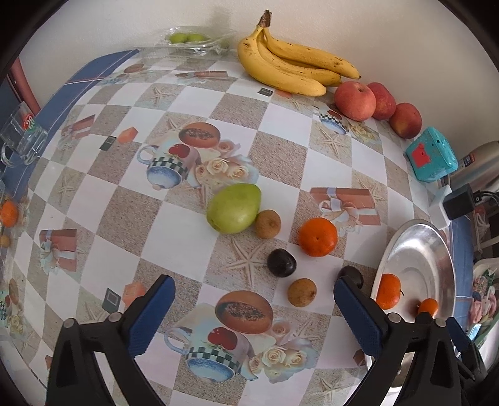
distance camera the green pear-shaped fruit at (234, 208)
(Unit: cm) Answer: Depth: 15.2 cm.
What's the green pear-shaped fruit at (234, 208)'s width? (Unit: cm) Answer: Somewhere near 4.5 cm.
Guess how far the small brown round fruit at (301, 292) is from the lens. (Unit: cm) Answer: That's 15.1 cm.
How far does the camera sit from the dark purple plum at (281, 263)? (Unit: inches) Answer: Roughly 6.3 in from the viewpoint.
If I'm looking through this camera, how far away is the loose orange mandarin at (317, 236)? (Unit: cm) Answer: 16.2 cm, roughly.
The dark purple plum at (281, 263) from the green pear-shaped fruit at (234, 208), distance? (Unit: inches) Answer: 2.4 in or so.
